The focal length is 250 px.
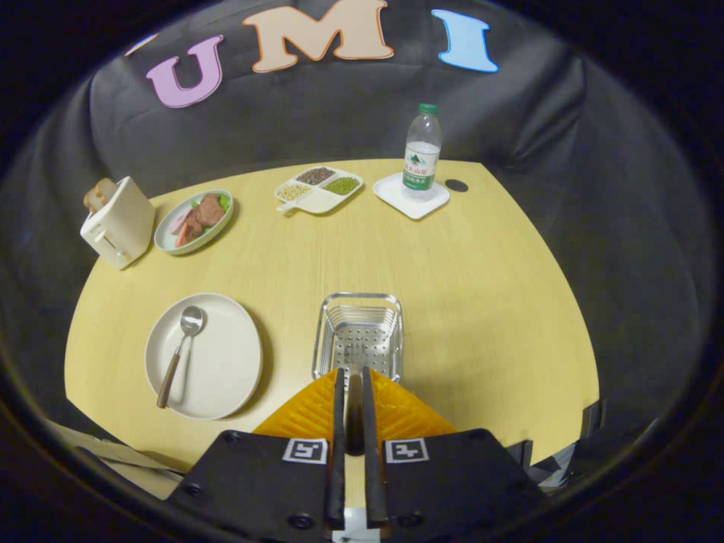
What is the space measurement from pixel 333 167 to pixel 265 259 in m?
0.36

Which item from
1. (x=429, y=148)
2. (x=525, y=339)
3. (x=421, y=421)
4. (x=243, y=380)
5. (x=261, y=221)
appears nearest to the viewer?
(x=421, y=421)

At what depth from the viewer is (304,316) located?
0.33 m

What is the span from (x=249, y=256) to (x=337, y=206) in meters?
0.21

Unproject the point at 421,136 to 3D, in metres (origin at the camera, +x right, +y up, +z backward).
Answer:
(0.101, 0.261, -0.350)

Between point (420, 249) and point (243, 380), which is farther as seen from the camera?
point (420, 249)

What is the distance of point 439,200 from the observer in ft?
1.52

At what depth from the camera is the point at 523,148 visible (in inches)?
19.74

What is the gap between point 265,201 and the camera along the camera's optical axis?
51.7cm

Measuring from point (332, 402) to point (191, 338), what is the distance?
31.8 centimetres

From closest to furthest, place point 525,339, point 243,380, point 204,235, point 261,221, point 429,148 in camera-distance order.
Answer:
1. point 243,380
2. point 525,339
3. point 429,148
4. point 204,235
5. point 261,221

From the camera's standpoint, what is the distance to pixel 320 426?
0.260 feet

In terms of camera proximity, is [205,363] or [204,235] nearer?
[205,363]

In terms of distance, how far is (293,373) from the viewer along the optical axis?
0.28m

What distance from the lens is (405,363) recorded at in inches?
11.12

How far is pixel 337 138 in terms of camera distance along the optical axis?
1.958 ft

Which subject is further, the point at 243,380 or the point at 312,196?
the point at 312,196

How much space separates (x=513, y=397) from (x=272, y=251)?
459 mm

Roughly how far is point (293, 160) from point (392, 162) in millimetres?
294

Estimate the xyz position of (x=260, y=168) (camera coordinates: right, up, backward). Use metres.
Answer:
(-0.316, 0.376, -0.672)

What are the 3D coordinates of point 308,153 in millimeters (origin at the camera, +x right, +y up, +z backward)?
(-155, 399, -638)

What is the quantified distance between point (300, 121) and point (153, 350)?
2.252ft

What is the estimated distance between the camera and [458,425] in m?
0.23
